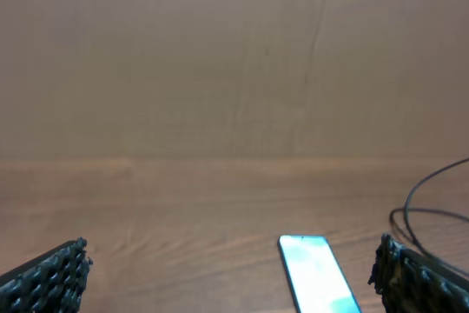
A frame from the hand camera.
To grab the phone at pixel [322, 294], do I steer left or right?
Right, as far as I can tell.
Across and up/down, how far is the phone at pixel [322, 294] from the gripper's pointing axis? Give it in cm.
Go 12.4 cm to the right and 23.2 cm down.
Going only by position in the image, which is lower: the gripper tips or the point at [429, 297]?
In the image, the point at [429, 297] appears lower than the gripper tips.
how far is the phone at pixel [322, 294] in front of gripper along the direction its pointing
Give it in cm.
I'd say 16.6 cm.
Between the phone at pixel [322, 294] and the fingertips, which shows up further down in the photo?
The phone at pixel [322, 294] is further down in the photo.
